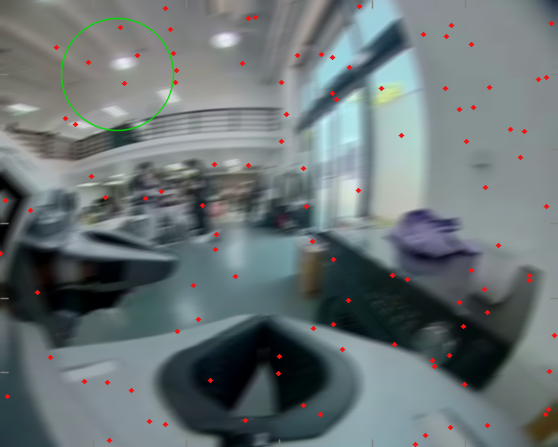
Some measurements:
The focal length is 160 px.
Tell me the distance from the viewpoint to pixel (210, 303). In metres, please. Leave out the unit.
1.34

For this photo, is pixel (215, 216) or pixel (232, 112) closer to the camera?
pixel (232, 112)

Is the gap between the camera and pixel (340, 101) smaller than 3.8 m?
Yes.

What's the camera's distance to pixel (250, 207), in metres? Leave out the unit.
5.21

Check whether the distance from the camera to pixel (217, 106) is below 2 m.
No.

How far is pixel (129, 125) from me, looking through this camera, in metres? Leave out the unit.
3.61

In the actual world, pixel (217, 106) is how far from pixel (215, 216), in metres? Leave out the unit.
3.60

